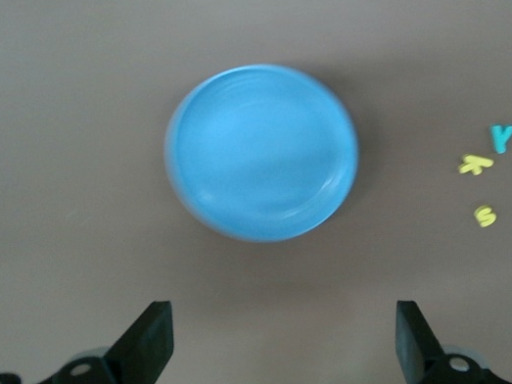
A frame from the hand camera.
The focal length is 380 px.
Question: Operator question: how far should I jog the arm left/right and up/down to center on the blue plate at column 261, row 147?
Answer: left by 4.3 centimetres and up by 6.0 centimetres

Question: What's the range from the camera to the blue plate?
Answer: 42.0 centimetres

